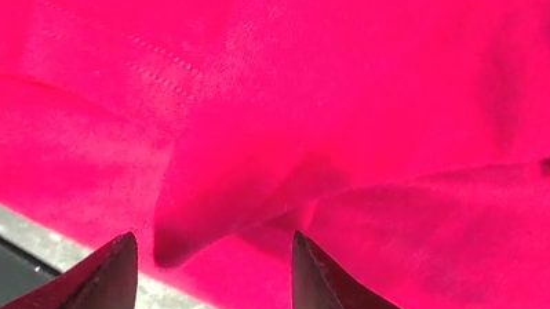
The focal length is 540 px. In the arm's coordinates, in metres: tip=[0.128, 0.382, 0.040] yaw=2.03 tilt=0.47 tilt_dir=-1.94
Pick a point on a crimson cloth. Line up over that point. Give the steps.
Crimson cloth: pixel (383, 54)
Going straight down, the gripper lands at: (212, 248)
Gap right in the image ≈ 0.037 m
Gap up in the image ≈ 0.055 m
Image right, in the arm's axes = (cos(yaw), sin(yaw)) = (cos(2.03), sin(2.03)) = (-0.443, 0.896)
Image up, in the arm's axes = (-sin(yaw), cos(yaw)) = (-0.896, -0.443)
Move = gap right × image right + gap up × image up = 0.037 × (-0.443, 0.896) + 0.055 × (-0.896, -0.443) = (-0.066, 0.009) m
New position = tip + move = (0.128, 0.382) + (-0.066, 0.009) = (0.062, 0.391) m
Length of the move = √((-0.066)² + 0.009²) = 0.067 m
Lined up to begin with (within 0.02 m)? 0.067 ≥ 0.02, so no
